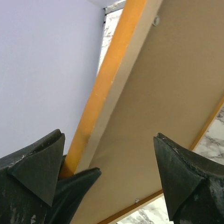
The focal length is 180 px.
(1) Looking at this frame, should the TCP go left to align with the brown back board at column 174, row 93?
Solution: Nope
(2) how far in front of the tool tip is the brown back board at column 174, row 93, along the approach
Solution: 92 millimetres
